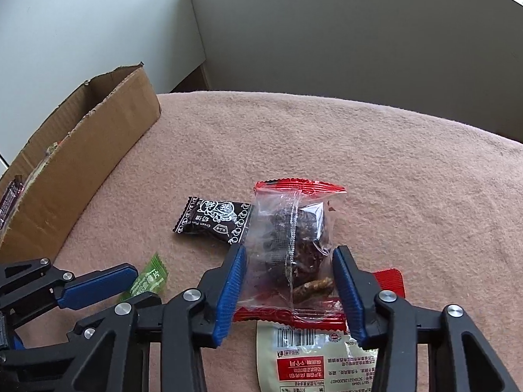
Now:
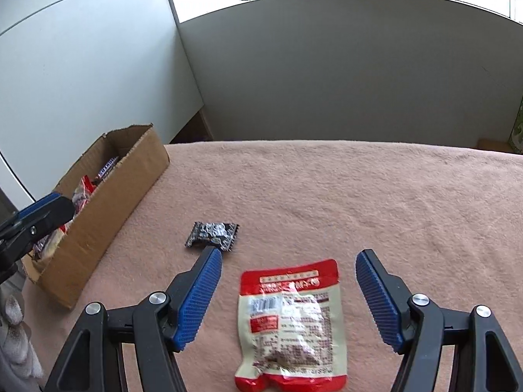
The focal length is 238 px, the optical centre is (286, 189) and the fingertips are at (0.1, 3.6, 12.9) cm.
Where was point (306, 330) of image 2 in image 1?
[362, 376]
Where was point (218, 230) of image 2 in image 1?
[224, 212]
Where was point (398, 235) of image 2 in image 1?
[467, 238]
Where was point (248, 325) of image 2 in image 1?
[273, 368]
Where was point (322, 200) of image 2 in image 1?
[373, 180]
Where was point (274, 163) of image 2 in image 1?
[303, 122]
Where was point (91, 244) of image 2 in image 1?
[52, 221]
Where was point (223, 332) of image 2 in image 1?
[233, 371]
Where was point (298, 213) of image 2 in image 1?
[342, 195]
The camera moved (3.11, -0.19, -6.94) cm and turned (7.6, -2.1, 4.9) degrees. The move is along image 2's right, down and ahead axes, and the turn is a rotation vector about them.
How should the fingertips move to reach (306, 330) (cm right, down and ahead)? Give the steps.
Same point in image 1: (362, 376)
Lens distortion: too large to triangulate
Estimated depth ≈ 13.4 cm
Right of the camera ≈ 1.3 cm
Down from the camera ≈ 9.2 cm
Offset = (right, down, depth) - fingertips = (1.3, 9.2, 13.4) - (0.1, 3.6, 12.9) = (1.2, 5.6, 0.5) cm
Between the fingers? no
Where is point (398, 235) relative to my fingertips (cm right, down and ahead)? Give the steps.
Same point in image 1: (467, 238)
Lens distortion: too large to triangulate
Estimated depth ≈ 17.9 cm
Right of the camera ≈ 9.3 cm
Down from the camera ≈ 3.9 cm
Offset = (right, down, depth) - fingertips = (9.3, 3.9, 17.9) - (0.1, 3.6, 12.9) = (9.2, 0.3, 5.0) cm
Between the fingers? no
